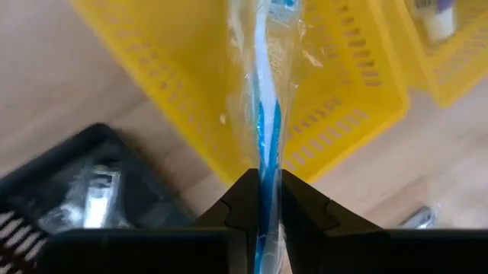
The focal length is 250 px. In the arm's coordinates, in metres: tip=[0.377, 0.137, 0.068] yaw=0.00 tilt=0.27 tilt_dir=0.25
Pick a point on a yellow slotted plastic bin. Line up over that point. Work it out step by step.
Yellow slotted plastic bin: at (165, 38)
Spot straight below the gripper: (233, 136)
Gap right in the picture ≈ -0.042 m
Gap up in the picture ≈ 0.066 m
Picture right, in the arm's axes = (cos(yaw), sin(yaw)) = (cos(0.00), sin(0.00)) = (1.000, 0.000)
Picture up, in the arm's axes = (-sin(yaw), cos(yaw)) = (0.000, 1.000)
Move = gap right × picture right + gap up × picture up = -0.042 × (1.000, 0.000) + 0.066 × (0.000, 1.000) = (-0.042, 0.066) m
Goal = tip + move = (0.377, 0.137) + (-0.042, 0.066) = (0.335, 0.203) m
Distance to move = √((-0.042)² + 0.066²) = 0.078 m
Already lined up (within 0.02 m)? 0.078 ≥ 0.02, so no
